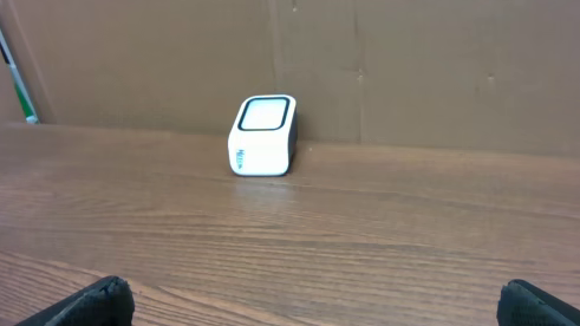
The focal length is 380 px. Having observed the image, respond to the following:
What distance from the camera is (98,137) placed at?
32.42 inches

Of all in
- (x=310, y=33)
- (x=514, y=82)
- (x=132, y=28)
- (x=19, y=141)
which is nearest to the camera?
(x=514, y=82)

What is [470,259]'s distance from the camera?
1.200 ft

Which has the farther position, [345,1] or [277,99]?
[277,99]

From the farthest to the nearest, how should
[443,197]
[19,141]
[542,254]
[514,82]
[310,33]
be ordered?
[19,141] → [310,33] → [514,82] → [443,197] → [542,254]

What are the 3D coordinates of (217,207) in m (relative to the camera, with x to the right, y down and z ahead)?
(-0.093, 0.058, 0.512)

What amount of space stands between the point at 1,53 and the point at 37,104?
143 mm

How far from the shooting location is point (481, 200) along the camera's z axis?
45.8 centimetres

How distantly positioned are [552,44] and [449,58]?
0.132 metres

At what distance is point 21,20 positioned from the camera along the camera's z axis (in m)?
0.889

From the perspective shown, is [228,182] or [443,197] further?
[228,182]

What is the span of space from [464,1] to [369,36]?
5.55 inches

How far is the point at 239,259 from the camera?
0.410m

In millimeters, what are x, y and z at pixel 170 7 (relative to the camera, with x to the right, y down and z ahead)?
(-213, -279, 699)

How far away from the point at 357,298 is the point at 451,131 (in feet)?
1.173

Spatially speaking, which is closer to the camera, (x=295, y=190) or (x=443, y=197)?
(x=443, y=197)

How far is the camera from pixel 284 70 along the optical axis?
0.658 meters

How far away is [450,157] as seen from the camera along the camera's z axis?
570 mm

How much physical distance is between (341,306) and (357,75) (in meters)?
0.389

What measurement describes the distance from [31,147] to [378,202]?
721 millimetres

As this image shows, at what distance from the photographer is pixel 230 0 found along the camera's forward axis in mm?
643

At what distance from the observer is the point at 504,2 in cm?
48.4

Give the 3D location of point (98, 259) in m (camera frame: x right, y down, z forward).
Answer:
(-0.209, 0.106, 0.437)
